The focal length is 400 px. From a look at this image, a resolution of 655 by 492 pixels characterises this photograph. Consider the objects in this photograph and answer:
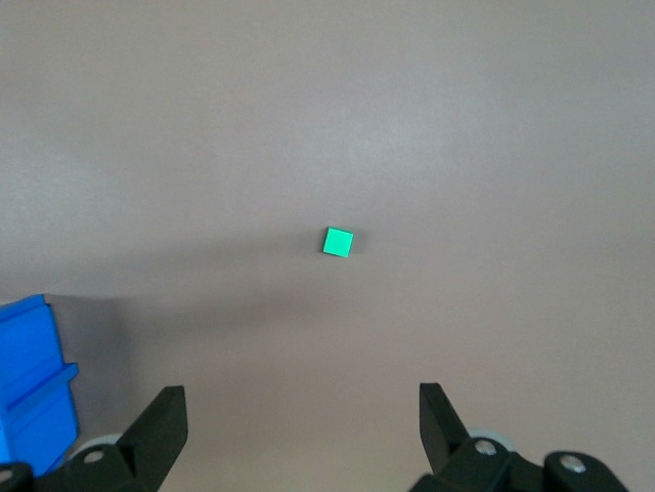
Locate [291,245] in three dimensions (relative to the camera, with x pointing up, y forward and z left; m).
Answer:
(0.003, 0.600, 0.059)

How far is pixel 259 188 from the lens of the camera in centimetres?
58.4

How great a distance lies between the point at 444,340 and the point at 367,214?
0.24m

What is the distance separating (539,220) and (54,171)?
0.72m

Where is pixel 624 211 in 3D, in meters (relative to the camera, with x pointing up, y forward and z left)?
(0.055, 0.598, -0.450)

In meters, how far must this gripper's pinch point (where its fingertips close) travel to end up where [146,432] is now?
0.06

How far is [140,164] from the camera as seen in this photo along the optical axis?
1.880 ft

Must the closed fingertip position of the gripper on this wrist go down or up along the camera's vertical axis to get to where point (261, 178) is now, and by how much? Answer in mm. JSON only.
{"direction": "up", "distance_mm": 161}

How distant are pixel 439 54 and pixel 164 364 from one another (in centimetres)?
62.5

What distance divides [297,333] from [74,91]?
476 mm

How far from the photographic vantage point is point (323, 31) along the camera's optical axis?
1.795 feet

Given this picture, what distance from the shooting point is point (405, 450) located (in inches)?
26.09

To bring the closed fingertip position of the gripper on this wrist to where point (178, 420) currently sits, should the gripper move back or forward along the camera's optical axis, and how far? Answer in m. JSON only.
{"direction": "back", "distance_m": 0.021}

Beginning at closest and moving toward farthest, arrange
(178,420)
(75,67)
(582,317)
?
(178,420) → (75,67) → (582,317)

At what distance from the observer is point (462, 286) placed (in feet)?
2.02

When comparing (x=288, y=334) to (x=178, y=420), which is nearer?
(x=178, y=420)

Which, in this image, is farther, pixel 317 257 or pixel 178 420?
pixel 317 257

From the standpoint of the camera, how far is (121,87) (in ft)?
1.82

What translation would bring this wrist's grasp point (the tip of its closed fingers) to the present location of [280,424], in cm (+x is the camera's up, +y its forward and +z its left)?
(-23.2, 48.7, 7.0)

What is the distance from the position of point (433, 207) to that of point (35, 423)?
0.63 meters

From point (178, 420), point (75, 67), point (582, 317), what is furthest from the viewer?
point (582, 317)

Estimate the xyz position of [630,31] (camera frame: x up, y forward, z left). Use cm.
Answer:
(30.5, 55.5, -42.4)

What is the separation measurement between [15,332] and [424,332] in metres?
0.58

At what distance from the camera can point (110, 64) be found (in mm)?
548

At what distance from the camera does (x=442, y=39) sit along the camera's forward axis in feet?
1.81

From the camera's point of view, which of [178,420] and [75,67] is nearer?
[178,420]

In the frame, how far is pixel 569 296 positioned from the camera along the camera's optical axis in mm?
621
